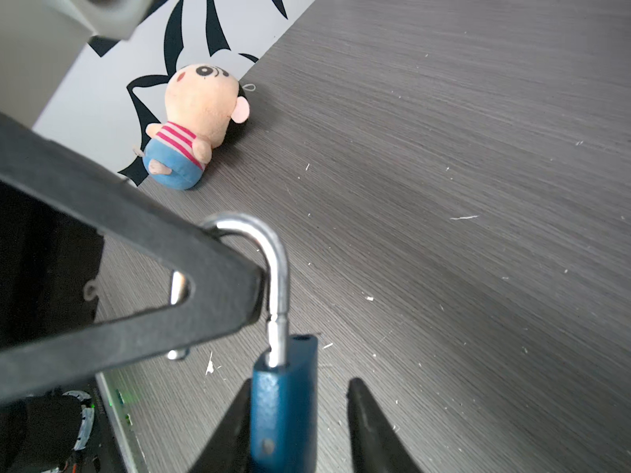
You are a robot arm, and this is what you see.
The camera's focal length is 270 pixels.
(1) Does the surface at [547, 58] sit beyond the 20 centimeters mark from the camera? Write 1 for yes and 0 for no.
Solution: 1
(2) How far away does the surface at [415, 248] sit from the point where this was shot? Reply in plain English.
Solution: The depth is 26.4 centimeters.
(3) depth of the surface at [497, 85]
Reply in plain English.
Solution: Close to 31.4 centimeters.
